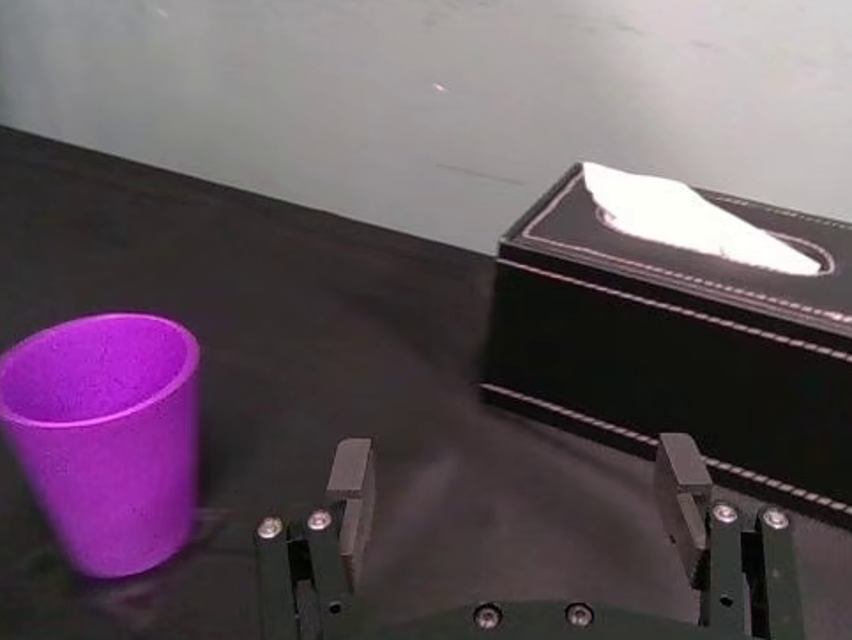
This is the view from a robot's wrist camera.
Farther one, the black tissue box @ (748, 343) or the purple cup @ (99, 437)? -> black tissue box
